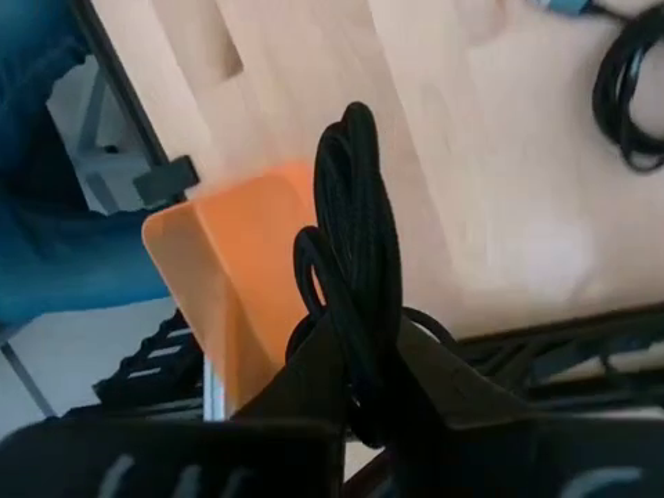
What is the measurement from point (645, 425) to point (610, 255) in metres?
0.31

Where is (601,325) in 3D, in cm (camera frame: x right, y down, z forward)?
(18.1, 5.2, 31.1)

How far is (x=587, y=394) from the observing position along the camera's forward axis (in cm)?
31.8

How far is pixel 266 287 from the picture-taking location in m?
0.38

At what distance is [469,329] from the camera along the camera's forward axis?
34.9 centimetres

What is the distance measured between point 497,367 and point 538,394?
3.4 centimetres

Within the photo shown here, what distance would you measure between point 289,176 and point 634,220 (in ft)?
0.76

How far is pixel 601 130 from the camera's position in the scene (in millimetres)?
265

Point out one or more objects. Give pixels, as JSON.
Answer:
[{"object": "black cable coil", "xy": [349, 249]}]

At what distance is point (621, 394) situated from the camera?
0.31 meters

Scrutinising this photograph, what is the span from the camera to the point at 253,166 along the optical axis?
34.0 centimetres

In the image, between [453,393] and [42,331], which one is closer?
[453,393]

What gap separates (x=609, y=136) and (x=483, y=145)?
6.9 cm

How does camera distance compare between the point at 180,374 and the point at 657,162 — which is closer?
the point at 657,162

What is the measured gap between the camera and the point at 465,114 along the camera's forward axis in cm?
29.0

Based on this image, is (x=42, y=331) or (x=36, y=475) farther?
(x=42, y=331)

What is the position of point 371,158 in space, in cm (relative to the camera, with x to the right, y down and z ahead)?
(0.8, -1.9, 9.5)

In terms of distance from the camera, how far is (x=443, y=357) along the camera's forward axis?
7.9 cm
